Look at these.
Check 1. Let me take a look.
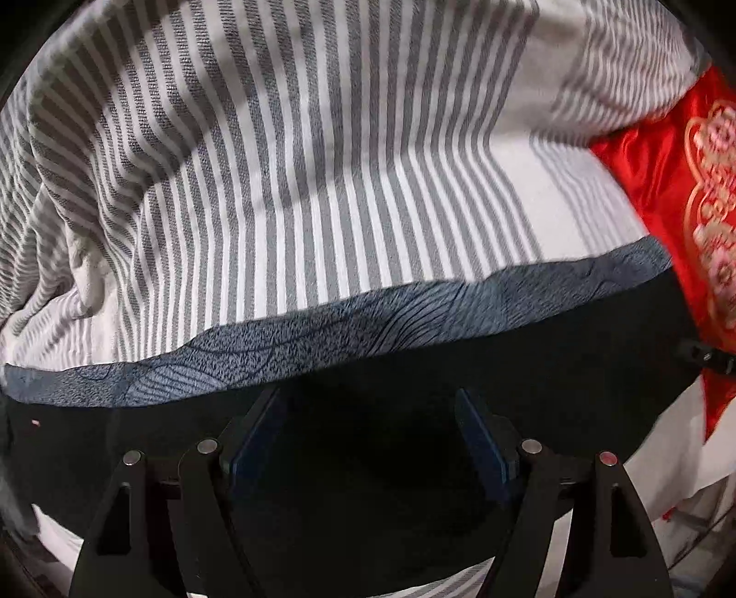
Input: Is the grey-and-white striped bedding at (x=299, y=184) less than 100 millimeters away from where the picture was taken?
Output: No.
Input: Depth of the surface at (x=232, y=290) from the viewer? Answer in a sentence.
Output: The image puts the surface at (x=232, y=290) at a depth of 185 millimeters.
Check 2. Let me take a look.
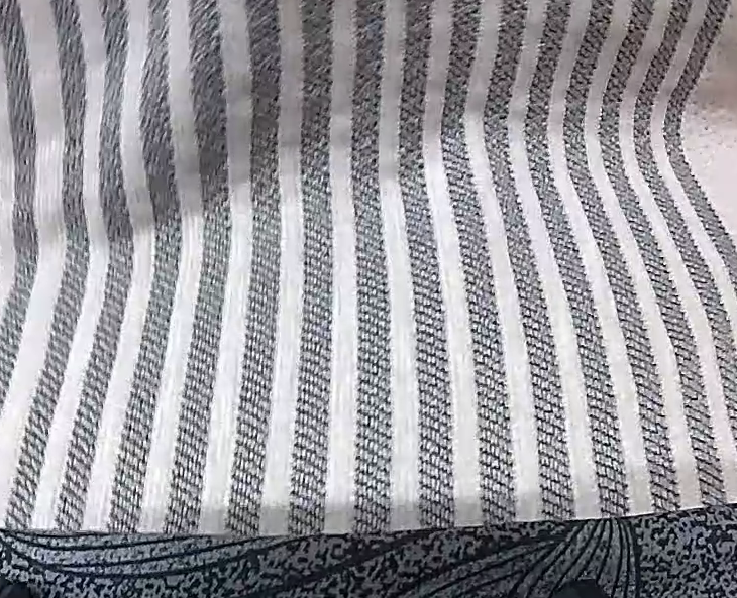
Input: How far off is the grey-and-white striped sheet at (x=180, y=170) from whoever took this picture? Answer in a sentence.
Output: Measured from the camera, the grey-and-white striped sheet at (x=180, y=170) is 154 millimeters away.
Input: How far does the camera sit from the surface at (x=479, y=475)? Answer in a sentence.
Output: The depth at the surface at (x=479, y=475) is 137 millimeters.
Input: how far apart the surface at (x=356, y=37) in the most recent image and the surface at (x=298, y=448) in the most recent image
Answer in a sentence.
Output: The straight-line distance between the surface at (x=356, y=37) in the most recent image and the surface at (x=298, y=448) in the most recent image is 100 millimeters.
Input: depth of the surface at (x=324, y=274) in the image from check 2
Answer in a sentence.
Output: The camera sees the surface at (x=324, y=274) in the image from check 2 at a depth of 163 millimeters.
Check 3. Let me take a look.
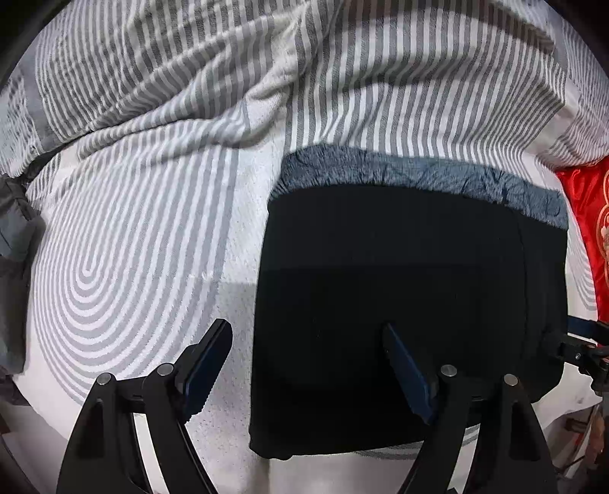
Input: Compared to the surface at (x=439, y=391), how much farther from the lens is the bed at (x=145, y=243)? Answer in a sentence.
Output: The distance from the camera to the bed at (x=145, y=243) exceeds that to the surface at (x=439, y=391) by 119 millimeters.
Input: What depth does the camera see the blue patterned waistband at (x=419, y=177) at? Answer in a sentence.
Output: Along the camera's viewing axis, the blue patterned waistband at (x=419, y=177) is 122 millimeters out.
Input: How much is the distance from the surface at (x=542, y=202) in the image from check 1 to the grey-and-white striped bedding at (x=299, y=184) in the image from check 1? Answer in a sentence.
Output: Going straight from the surface at (x=542, y=202) in the image from check 1 to the grey-and-white striped bedding at (x=299, y=184) in the image from check 1 covers 203 millimeters.
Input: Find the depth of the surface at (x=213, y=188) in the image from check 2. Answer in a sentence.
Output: The camera's distance to the surface at (x=213, y=188) in the image from check 2 comes out to 157 millimeters.
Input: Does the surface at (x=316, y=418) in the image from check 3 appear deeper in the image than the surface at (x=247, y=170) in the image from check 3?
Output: No.
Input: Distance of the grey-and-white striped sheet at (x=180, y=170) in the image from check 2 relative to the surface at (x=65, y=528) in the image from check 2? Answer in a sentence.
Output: Measured in 3D, the distance from the surface at (x=65, y=528) in the image from check 2 to the grey-and-white striped sheet at (x=180, y=170) in the image from check 2 is 94 millimeters.
